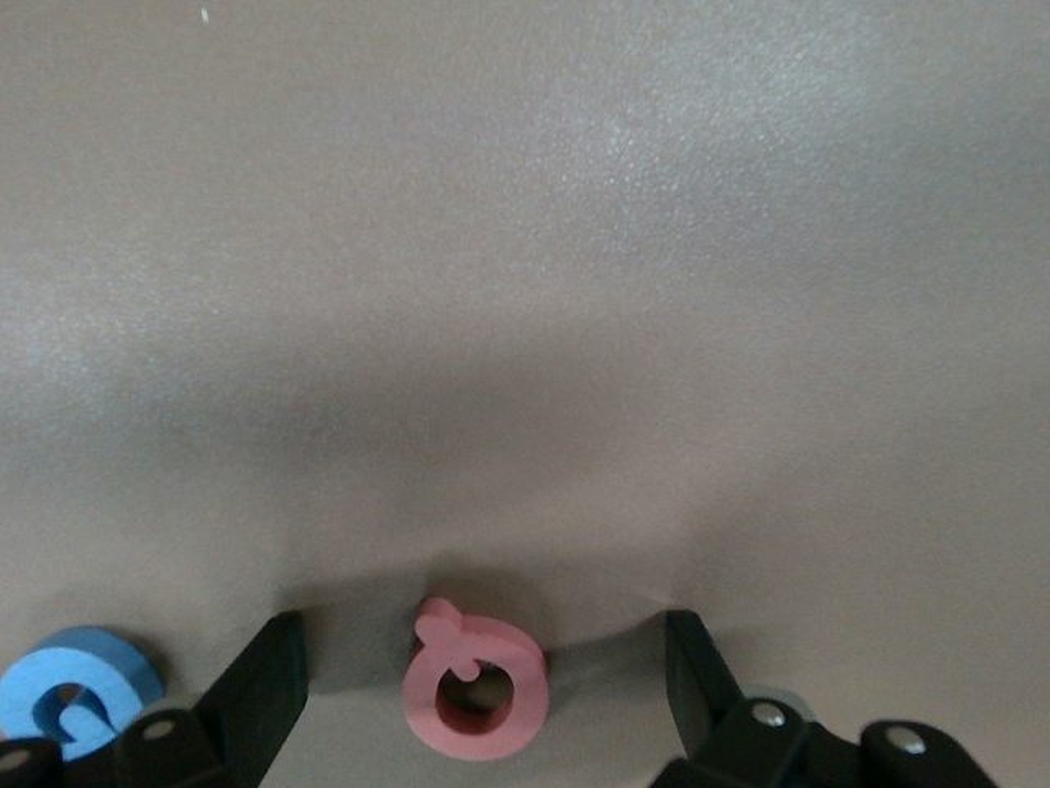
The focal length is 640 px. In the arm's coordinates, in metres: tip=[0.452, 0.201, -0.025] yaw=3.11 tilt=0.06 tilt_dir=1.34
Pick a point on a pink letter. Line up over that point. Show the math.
Pink letter: pixel (478, 698)
Where the gripper would land: (487, 627)
Gap right in the picture ~ -0.002 m
Gap up in the picture ~ -0.007 m
Picture right, in the arm's axes = (cos(yaw), sin(yaw)) = (cos(3.11), sin(3.11)) = (-1.000, 0.032)
Picture up, in the arm's axes = (-sin(yaw), cos(yaw)) = (-0.032, -1.000)
Move = gap right * picture right + gap up * picture up = -0.002 * (-1.000, 0.032) + (-0.007) * (-0.032, -1.000) = (0.002, 0.007) m
Goal = tip + move = (0.452, 0.201) + (0.002, 0.007) = (0.454, 0.208) m
Distance to move = sqrt(0.002**2 + 0.007**2) = 0.007 m
Lined up already (within 0.02 m)? 0.007 < 0.02, so yes
